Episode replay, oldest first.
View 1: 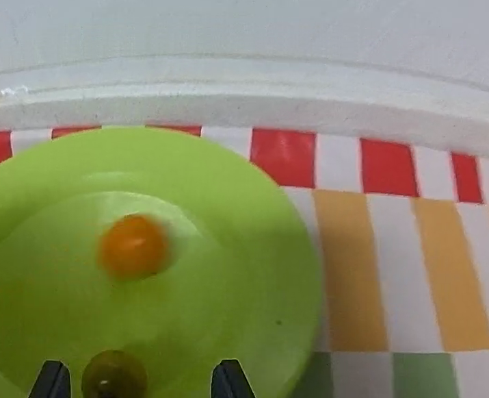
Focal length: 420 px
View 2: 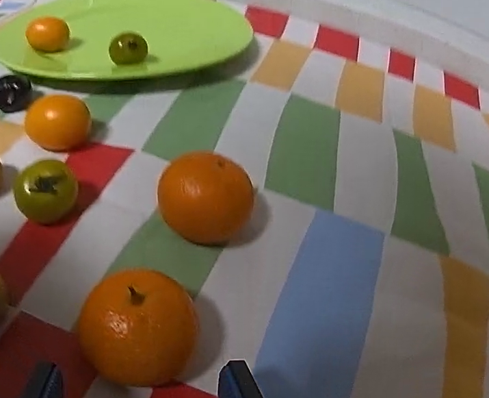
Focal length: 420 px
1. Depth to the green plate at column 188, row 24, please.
36.2 cm
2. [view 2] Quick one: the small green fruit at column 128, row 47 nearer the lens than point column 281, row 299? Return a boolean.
false
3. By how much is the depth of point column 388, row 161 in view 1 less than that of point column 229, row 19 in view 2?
7.7 cm
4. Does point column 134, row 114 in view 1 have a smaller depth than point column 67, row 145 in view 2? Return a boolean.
false
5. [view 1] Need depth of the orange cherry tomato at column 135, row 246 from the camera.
19.8 cm
